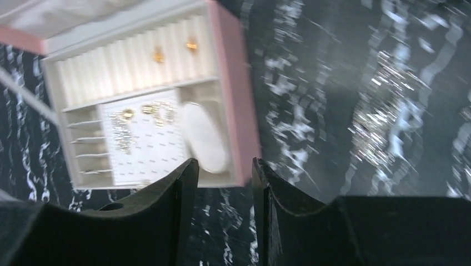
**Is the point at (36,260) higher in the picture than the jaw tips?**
No.

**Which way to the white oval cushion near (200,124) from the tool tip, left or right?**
Should be left.

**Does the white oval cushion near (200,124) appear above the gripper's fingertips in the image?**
Yes.

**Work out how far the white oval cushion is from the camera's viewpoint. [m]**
Maybe 0.225 metres.

